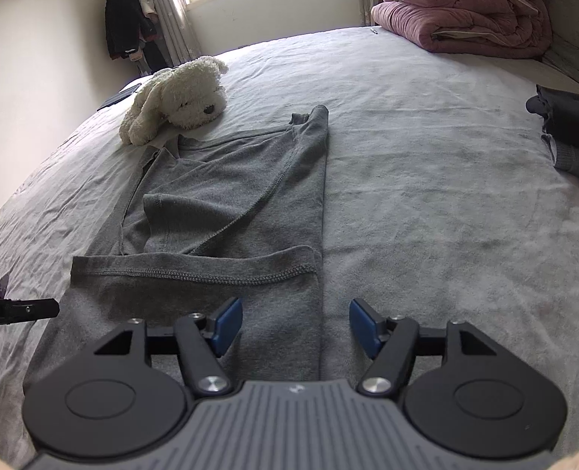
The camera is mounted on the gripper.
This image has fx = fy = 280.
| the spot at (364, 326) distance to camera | 10 centimeters |
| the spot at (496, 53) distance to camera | 50 centimeters |
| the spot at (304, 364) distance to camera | 13 centimeters |
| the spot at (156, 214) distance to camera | 24 centimeters |
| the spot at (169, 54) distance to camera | 193 centimeters |
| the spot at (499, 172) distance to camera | 21 centimeters |
